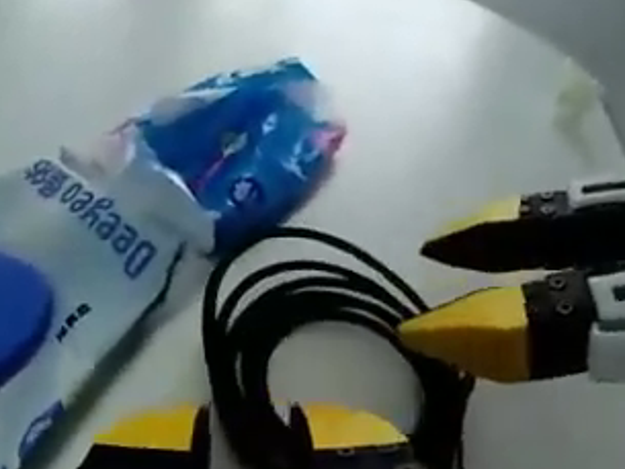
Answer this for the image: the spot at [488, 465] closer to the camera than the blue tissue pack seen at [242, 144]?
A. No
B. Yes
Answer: B.
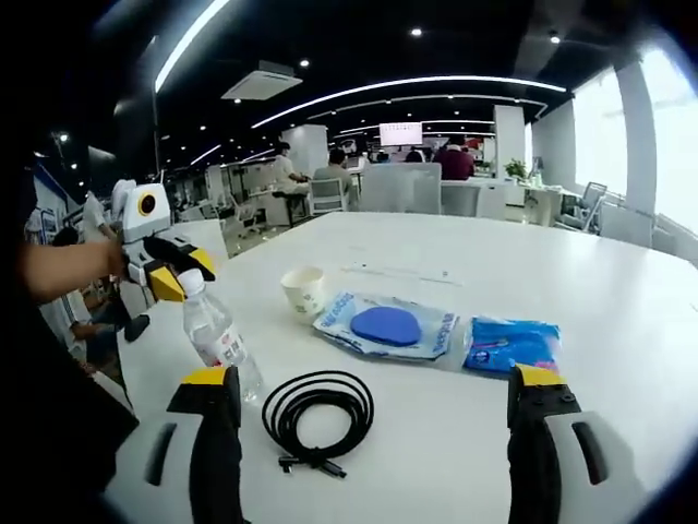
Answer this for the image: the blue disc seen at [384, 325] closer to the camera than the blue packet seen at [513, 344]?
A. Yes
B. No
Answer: B.
